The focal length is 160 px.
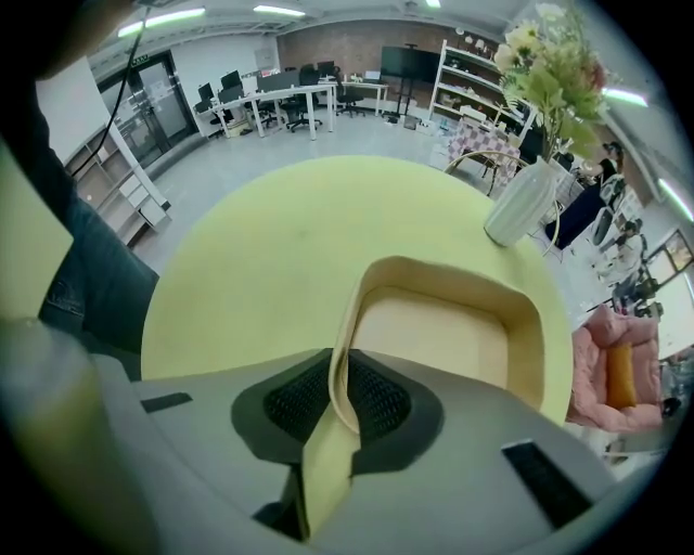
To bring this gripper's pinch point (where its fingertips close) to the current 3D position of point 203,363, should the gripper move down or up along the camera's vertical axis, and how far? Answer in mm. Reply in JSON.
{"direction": "down", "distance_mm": 34}

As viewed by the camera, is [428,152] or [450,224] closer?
[450,224]

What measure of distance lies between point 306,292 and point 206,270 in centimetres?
13.0

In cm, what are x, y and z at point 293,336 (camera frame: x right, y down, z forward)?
(-4.0, 5.6, 13.2)

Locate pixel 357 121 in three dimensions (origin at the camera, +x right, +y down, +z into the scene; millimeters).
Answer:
(353, -3092, 2686)

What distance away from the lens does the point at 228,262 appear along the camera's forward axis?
16.9 cm

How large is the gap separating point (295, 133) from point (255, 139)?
30.67 inches

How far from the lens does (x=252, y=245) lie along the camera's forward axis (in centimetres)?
18.2

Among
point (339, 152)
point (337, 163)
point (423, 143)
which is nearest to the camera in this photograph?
point (337, 163)

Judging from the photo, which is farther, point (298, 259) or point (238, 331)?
point (298, 259)

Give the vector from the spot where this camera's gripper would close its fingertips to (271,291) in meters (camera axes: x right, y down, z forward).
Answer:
(-0.060, -0.034, 0.047)

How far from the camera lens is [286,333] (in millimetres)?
133

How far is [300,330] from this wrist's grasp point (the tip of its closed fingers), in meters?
0.039

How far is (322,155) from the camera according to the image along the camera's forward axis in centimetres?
180.1

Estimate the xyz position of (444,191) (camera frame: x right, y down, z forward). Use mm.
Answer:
(179, -139, 240)

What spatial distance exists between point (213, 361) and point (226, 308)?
0.053 m

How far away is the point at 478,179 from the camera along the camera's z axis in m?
1.725

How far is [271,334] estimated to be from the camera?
13.2 centimetres

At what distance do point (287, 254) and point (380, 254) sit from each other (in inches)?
3.94

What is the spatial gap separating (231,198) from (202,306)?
185 millimetres

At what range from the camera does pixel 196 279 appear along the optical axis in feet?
0.521

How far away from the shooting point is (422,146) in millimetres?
2120

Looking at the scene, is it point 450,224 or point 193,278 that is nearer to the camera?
point 193,278

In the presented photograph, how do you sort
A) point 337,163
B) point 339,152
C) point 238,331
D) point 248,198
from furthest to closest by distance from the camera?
point 339,152 → point 337,163 → point 248,198 → point 238,331

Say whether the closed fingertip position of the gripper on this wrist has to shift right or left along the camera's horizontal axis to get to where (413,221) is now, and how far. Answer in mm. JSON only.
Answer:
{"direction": "right", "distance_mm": 102}

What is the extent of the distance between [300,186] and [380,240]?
0.507ft

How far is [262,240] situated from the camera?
0.185 metres
